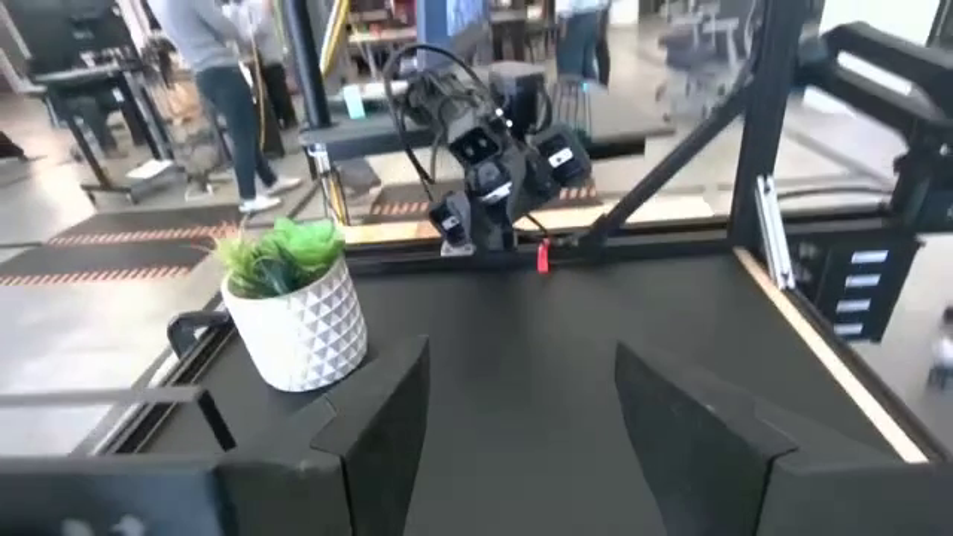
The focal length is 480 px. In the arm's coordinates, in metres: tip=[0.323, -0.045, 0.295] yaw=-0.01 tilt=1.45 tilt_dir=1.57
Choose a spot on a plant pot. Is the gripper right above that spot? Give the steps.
Plant pot: at (303, 328)
Going straight down, the gripper lands: below the image
Gap right in the image ≈ -0.208 m
Gap up in the image ≈ 0.327 m
Image right, in the arm's axes = (cos(yaw), sin(yaw)) = (cos(-0.01), sin(-0.01)) = (1.000, -0.010)
Image up, in the arm's axes = (-sin(yaw), cos(yaw)) = (0.010, 1.000)
Move = gap right × image right + gap up × image up = -0.208 × (1.000, -0.010) + 0.327 × (0.010, 1.000) = (-0.205, 0.329) m
Goal = tip + move = (0.323, -0.045) + (-0.205, 0.329) = (0.118, 0.284) m
Length of the move = √((-0.205)² + 0.329²) = 0.388 m
Lined up (within 0.02 m)? 0.388 ≥ 0.02, so no
